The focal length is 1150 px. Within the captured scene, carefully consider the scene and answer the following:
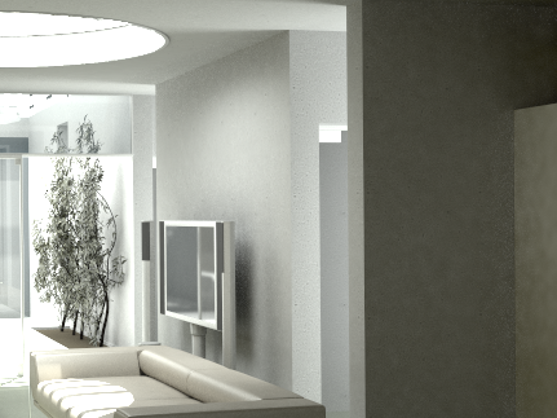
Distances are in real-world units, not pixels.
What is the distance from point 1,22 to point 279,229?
270cm

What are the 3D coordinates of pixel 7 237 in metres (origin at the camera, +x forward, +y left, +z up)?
(10.65, 2.57, -0.27)

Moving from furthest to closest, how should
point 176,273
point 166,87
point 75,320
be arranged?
point 75,320
point 166,87
point 176,273

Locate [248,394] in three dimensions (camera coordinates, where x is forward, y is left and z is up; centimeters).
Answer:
(600, 16, -97)

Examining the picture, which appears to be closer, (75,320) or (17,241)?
(17,241)

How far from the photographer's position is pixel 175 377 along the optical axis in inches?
279

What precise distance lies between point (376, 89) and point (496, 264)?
124 centimetres

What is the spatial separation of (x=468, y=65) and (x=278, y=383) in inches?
96.1

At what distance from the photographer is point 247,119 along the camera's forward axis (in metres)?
8.20

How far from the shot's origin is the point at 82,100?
11.0 m

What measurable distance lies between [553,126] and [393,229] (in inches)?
40.3

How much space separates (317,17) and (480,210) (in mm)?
1507

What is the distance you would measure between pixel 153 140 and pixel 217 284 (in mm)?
3464

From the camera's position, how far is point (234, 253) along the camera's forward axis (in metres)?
7.70

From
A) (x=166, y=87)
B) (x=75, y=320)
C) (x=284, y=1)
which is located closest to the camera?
(x=284, y=1)

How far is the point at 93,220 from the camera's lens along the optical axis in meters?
11.5

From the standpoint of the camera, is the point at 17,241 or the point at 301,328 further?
the point at 17,241

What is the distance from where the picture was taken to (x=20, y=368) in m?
10.7

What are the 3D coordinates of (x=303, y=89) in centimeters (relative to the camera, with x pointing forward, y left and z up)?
(751, -15, 77)

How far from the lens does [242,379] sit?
21.2ft

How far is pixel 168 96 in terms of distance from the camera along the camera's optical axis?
1001cm

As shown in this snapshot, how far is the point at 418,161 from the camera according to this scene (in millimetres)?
6633

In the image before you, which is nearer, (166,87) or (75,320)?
(166,87)
